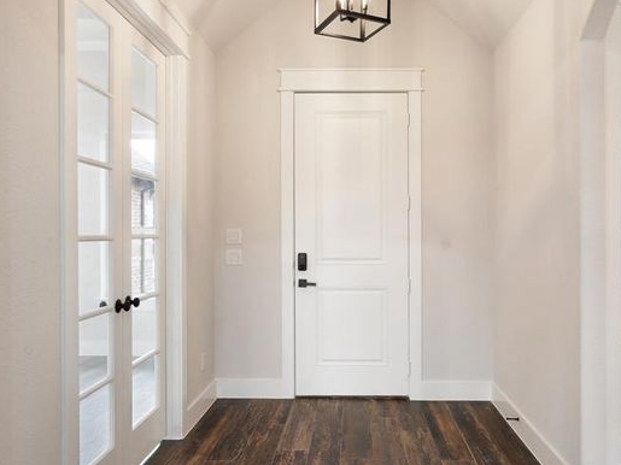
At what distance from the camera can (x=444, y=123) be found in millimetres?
3885

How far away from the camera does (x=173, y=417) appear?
3182mm

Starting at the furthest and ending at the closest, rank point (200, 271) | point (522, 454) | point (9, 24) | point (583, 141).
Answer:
point (200, 271) > point (522, 454) > point (583, 141) > point (9, 24)

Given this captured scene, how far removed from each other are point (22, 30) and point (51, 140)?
360mm

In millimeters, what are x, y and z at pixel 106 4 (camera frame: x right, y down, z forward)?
(-933, -1049, 2506)

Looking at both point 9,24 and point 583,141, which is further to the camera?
point 583,141

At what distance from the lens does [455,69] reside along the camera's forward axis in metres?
3.88

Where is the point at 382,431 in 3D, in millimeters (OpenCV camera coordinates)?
(447, 1228, 3222)

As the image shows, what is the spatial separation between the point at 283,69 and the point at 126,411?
101 inches

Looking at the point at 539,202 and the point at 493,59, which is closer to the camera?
the point at 539,202

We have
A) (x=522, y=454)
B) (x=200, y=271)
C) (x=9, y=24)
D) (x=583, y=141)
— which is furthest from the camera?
(x=200, y=271)

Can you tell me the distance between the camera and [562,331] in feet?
8.26

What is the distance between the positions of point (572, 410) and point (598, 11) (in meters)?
1.77

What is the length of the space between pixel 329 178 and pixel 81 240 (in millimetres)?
2091

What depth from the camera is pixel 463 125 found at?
3876 mm

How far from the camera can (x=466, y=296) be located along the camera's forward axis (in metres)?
3.85

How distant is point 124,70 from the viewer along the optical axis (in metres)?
2.67

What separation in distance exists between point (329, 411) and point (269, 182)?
169 cm

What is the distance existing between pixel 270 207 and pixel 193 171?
694mm

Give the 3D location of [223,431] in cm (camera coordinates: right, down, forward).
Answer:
(-53, 123, 328)

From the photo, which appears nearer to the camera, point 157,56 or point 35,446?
point 35,446

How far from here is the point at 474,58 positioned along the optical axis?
3.87 metres

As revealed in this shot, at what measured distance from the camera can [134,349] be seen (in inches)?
109
